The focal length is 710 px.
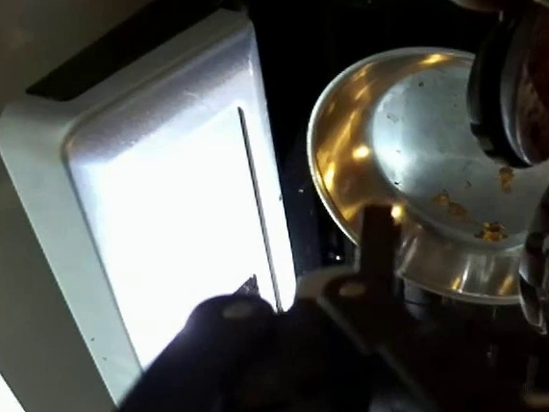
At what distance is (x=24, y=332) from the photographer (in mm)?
645

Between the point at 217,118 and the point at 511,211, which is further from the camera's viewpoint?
the point at 511,211

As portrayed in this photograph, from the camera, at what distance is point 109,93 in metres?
0.464

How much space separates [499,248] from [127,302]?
33.8 centimetres

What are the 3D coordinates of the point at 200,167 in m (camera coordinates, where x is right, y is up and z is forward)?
(-0.052, 0.029, 0.537)

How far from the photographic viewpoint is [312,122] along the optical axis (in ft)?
2.057

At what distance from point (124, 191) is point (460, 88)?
28.3 cm

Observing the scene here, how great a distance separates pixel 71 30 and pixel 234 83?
144 mm

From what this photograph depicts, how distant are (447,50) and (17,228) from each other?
1.208ft

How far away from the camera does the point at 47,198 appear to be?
1.571ft

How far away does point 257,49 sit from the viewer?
1.774 feet

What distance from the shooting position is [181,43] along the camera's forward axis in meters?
0.502

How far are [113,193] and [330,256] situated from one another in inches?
12.99

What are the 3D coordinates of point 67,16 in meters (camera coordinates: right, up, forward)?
(-0.155, 0.145, 0.578)

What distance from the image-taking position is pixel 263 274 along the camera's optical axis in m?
0.662

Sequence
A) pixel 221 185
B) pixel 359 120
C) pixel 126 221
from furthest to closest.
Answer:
1. pixel 359 120
2. pixel 221 185
3. pixel 126 221

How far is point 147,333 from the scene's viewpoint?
1.825ft

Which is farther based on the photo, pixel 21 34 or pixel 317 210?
pixel 317 210

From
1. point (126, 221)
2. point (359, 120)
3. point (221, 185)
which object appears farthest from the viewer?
point (359, 120)

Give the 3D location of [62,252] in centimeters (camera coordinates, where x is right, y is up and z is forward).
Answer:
(-13.9, -3.1, 51.3)

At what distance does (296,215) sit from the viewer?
685 mm

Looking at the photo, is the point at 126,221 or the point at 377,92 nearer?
the point at 126,221

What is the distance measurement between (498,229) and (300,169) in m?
0.197
